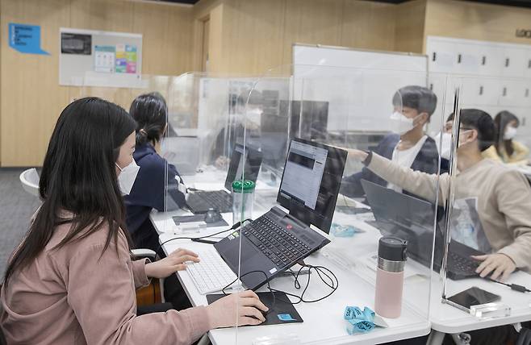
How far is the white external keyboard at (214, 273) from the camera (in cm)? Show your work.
Edge pixels: (200, 248), (234, 290)
Real size ≈ 17.4 cm
Size in pixels = √((234 − 200)² + (290 − 248)²) = 54 px
Focal length ≈ 480 px
Depth = focal length × real size ÷ size in pixels = 480 × 17.4 ÷ 54 = 154.7 cm
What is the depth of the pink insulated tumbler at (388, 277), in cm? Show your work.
Edge pixels: (394, 237), (385, 318)
Real size ≈ 21.8 cm
Size in pixels = √((394 − 385)² + (318 − 237)²) = 81 px
Depth = focal length × real size ÷ size in pixels = 480 × 21.8 ÷ 81 = 129.2 cm
